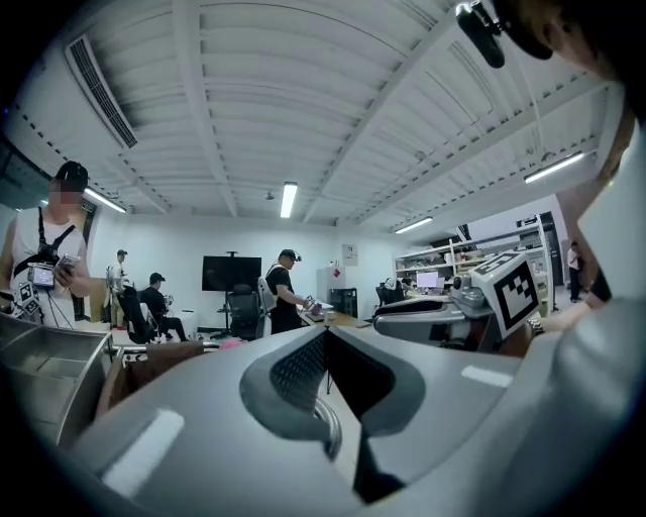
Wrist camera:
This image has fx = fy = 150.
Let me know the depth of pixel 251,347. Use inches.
2.9 inches
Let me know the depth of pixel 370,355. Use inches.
2.7 inches
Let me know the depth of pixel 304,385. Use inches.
3.1 inches
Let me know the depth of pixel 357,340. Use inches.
3.4 inches
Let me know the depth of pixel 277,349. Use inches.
2.9 inches
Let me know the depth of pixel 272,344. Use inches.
3.1 inches
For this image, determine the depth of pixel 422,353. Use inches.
2.4 inches
